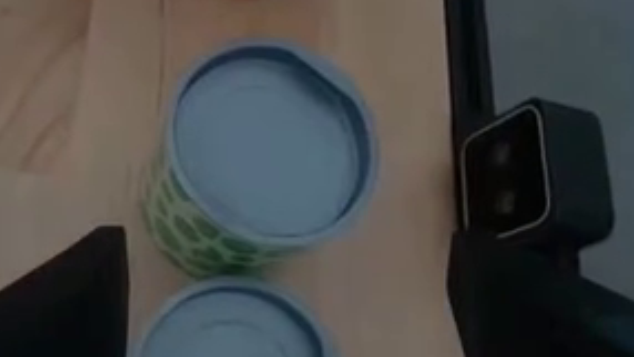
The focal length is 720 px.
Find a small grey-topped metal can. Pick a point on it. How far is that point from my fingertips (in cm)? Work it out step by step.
Where the fingertips would meet: pixel (302, 267), depth ≈ 11.0 cm
Small grey-topped metal can: pixel (262, 176), depth ≈ 20.7 cm
Ahead = object depth - fingertip depth = 20.7 - 11.0 = 9.7 cm
Right of the fingertips ≈ -0.2 cm
Down from the fingertips ≈ -0.9 cm
Straight-line distance = √(ahead² + right² + down²) = √(9.7² + (-0.2)² + (-0.9)²) = 9.7 cm
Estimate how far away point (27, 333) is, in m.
0.070
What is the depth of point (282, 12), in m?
0.293
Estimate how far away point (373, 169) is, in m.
0.210
